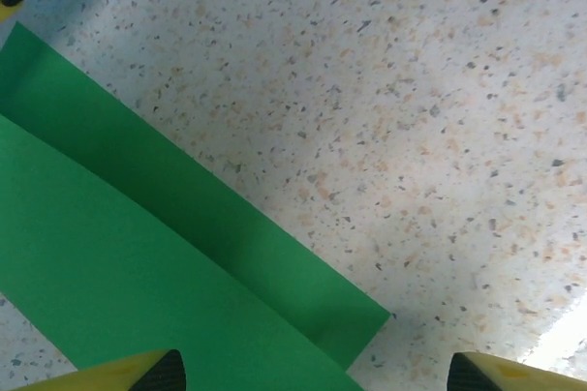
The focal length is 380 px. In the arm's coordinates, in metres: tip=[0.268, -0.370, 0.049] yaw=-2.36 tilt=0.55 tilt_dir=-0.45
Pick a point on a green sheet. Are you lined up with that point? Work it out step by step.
Green sheet: at (48, 97)
Spot straight below the gripper: (336, 336)
Error right in the image: about -0.121 m
Error up in the image: about 0.094 m
Image right, in the arm's axes = (cos(yaw), sin(yaw)) = (cos(-2.36), sin(-2.36)) = (-0.710, -0.704)
Image up, in the arm's axes = (-sin(yaw), cos(yaw)) = (0.704, -0.710)
Move = error right * image right + error up * image up = -0.121 * (-0.710, -0.704) + 0.094 * (0.704, -0.710) = (0.152, 0.018) m
Goal = tip + move = (0.268, -0.370) + (0.152, 0.018) = (0.420, -0.352) m
Length of the move = sqrt(0.152^2 + 0.018^2) = 0.153 m
Lined up (within 0.02 m)? 0.153 >= 0.02, so no
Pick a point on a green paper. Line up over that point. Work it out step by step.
Green paper: at (108, 283)
Spot straight below the gripper: (336, 336)
Error right in the image: about -0.091 m
Error up in the image: about 0.016 m
Image right, in the arm's axes = (cos(yaw), sin(yaw)) = (cos(-2.36), sin(-2.36)) = (-0.710, -0.704)
Image up, in the arm's axes = (-sin(yaw), cos(yaw)) = (0.704, -0.710)
Move = error right * image right + error up * image up = -0.091 * (-0.710, -0.704) + 0.016 * (0.704, -0.710) = (0.076, 0.053) m
Goal = tip + move = (0.268, -0.370) + (0.076, 0.053) = (0.344, -0.317) m
Length of the move = sqrt(0.076^2 + 0.053^2) = 0.093 m
Lined up to begin with (within 0.02 m)? 0.093 >= 0.02, so no
